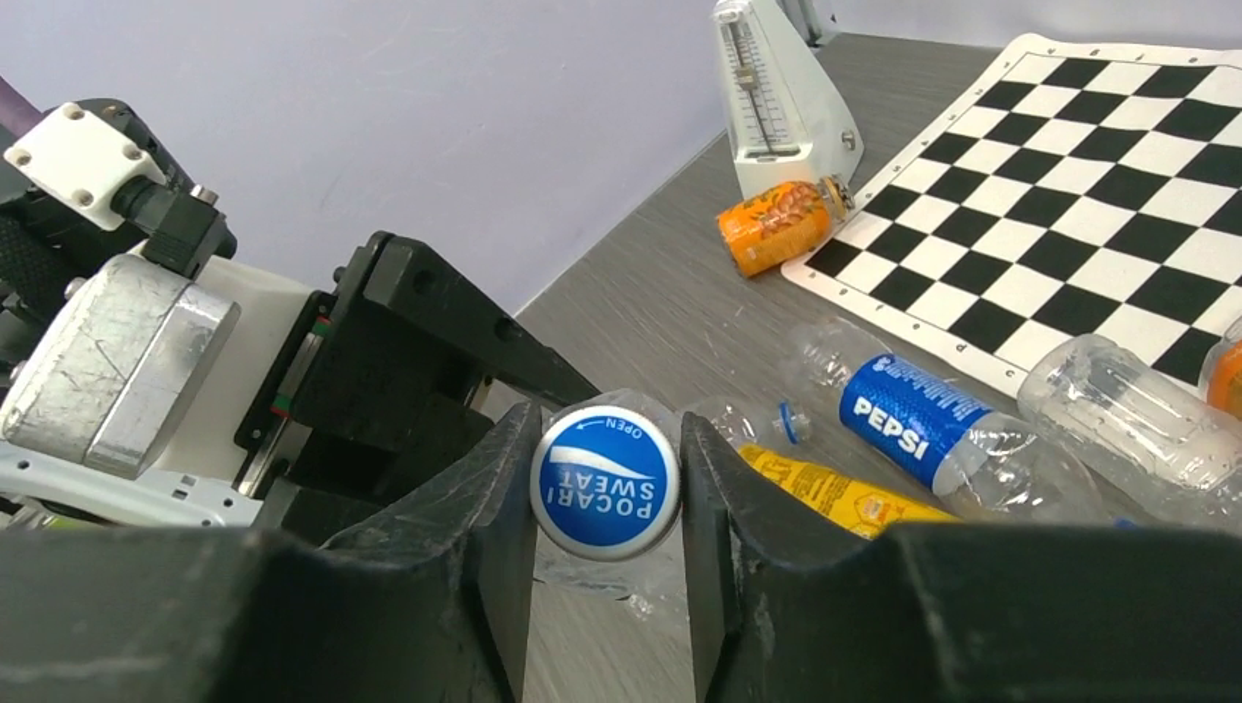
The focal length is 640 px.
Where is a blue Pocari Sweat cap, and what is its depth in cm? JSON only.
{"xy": [604, 481], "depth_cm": 11.7}
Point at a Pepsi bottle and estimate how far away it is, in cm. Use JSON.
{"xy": [938, 425], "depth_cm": 35.9}
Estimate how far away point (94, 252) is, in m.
0.195
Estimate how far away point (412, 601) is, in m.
0.057
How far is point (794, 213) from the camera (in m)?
0.537
